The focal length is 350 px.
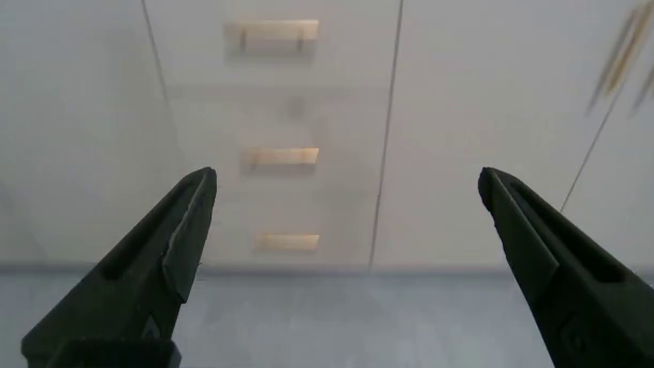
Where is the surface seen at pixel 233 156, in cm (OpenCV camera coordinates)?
(-19.9, -5.9, 74.5)

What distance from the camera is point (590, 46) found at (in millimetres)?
634

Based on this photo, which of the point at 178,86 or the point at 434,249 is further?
the point at 434,249

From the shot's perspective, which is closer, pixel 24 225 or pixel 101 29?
pixel 101 29

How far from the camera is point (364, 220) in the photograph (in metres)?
0.876

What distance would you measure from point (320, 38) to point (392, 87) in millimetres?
168

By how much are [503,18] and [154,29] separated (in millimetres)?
612

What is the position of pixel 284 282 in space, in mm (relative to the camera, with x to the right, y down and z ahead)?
(-118, 270, 957)

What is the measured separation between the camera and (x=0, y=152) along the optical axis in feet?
2.418

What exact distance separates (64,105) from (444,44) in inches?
28.86

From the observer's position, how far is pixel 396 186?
0.822m

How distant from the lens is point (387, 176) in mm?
804

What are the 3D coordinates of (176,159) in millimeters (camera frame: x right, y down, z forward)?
(-321, -53, 744)

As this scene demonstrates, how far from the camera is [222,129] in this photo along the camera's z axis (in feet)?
2.319

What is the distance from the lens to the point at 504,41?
64.6 centimetres

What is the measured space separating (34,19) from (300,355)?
83.0 centimetres

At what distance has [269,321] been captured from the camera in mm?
871

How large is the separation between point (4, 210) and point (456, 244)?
3.731 ft

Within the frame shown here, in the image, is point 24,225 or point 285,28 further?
point 24,225

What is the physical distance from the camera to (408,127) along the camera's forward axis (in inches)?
28.99

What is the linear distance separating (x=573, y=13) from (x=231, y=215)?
793 mm
